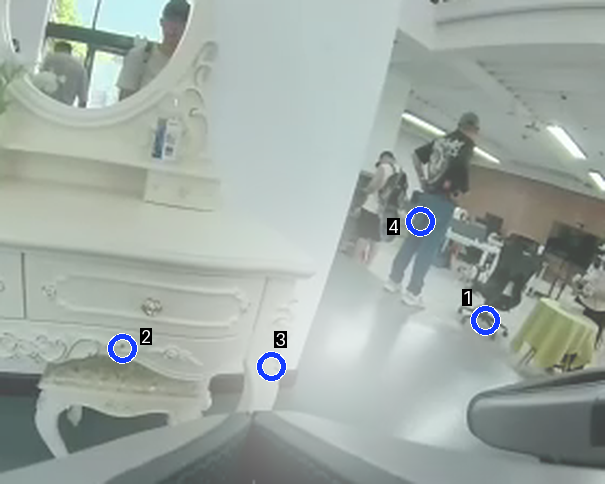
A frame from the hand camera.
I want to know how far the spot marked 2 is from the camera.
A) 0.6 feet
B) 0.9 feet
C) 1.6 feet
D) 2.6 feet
C) 1.6 feet
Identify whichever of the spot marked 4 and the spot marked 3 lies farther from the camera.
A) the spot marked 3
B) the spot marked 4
B) the spot marked 4
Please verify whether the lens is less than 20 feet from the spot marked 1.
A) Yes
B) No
A) Yes
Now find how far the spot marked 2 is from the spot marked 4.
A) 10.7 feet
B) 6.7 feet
A) 10.7 feet
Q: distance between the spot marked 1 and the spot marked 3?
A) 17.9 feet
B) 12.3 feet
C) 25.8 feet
B) 12.3 feet
